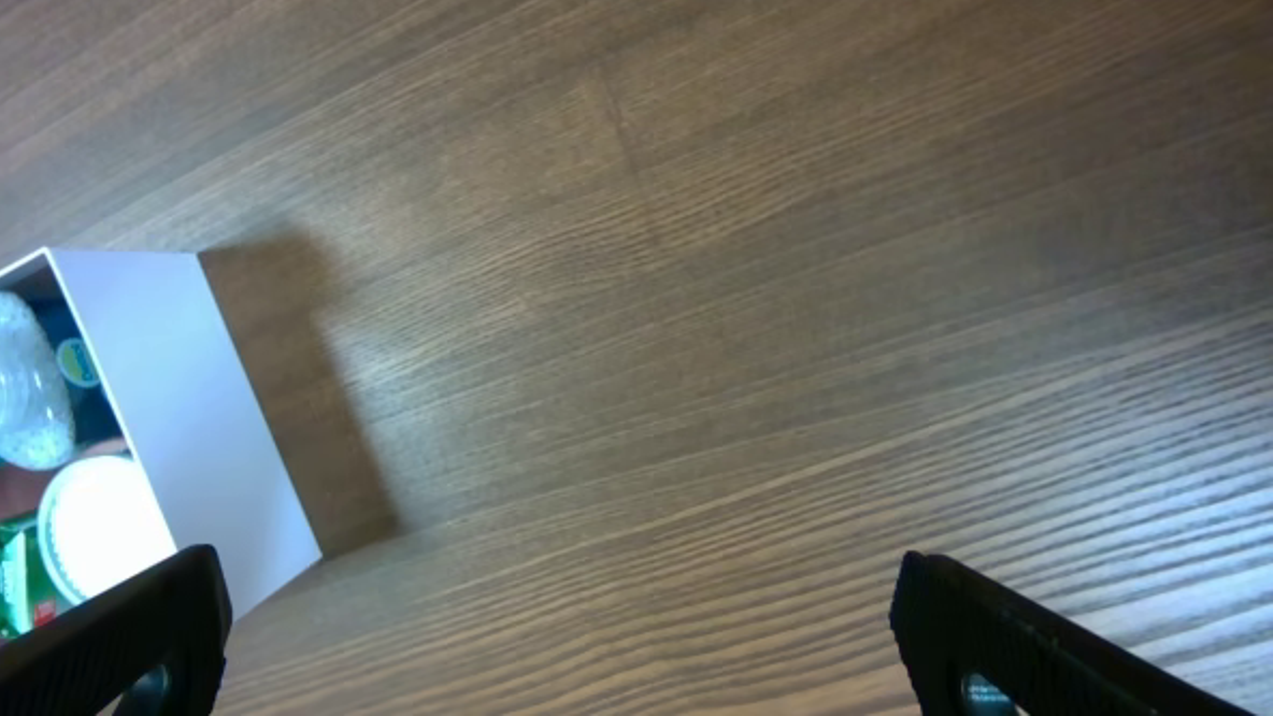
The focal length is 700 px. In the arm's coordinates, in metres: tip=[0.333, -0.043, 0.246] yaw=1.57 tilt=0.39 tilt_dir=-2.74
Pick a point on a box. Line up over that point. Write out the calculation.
Box: at (138, 295)
Spot straight below the gripper: (663, 363)
Offset right in the picture ≈ -0.258 m
Offset up in the picture ≈ 0.032 m
Picture right, in the arm's axes = (cos(yaw), sin(yaw)) = (cos(1.57), sin(1.57)) = (0.001, 1.000)
Picture up, in the arm's axes = (-sin(yaw), cos(yaw)) = (-1.000, 0.001)
Move = offset right × picture right + offset up × picture up = -0.258 × (0.001, 1.000) + 0.032 × (-1.000, 0.001) = (-0.032, -0.258) m
Target = tip + move = (0.333, -0.043) + (-0.032, -0.258) = (0.301, -0.301) m
Distance to move = √((-0.032)² + (-0.258)²) = 0.260 m
Lined up already (within 0.02 m)? 0.260 ≥ 0.02, so no
